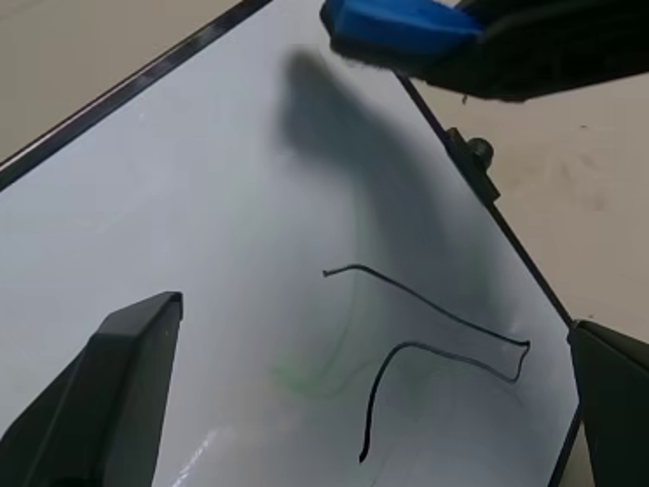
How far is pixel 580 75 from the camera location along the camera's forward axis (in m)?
0.216

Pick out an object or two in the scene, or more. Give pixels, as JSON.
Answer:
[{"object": "thin black squiggle", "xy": [386, 362]}]

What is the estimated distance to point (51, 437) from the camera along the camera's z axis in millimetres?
81

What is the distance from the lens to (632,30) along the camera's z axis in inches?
8.12

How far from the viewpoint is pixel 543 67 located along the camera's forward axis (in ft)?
0.721
